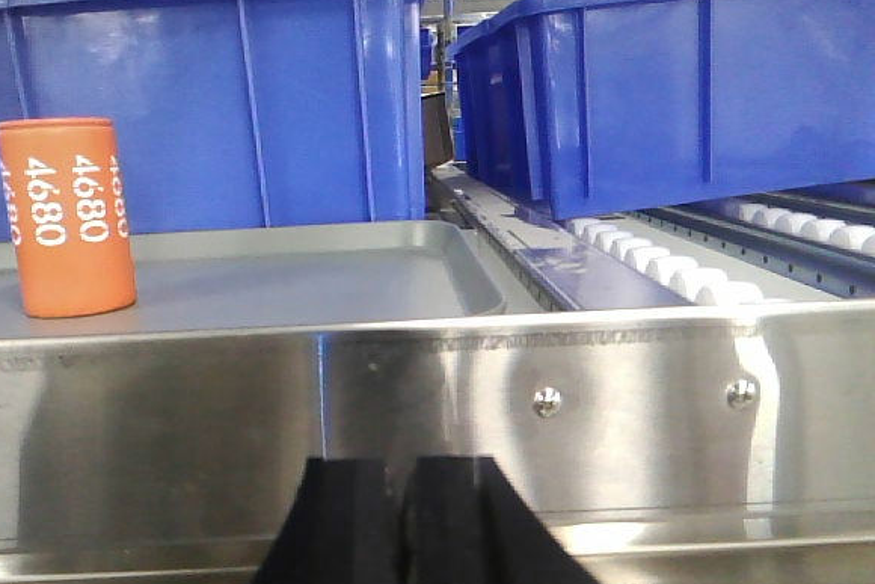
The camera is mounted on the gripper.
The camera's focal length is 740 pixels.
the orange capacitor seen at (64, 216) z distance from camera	12 inches.
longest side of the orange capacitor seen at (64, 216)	3 inches.
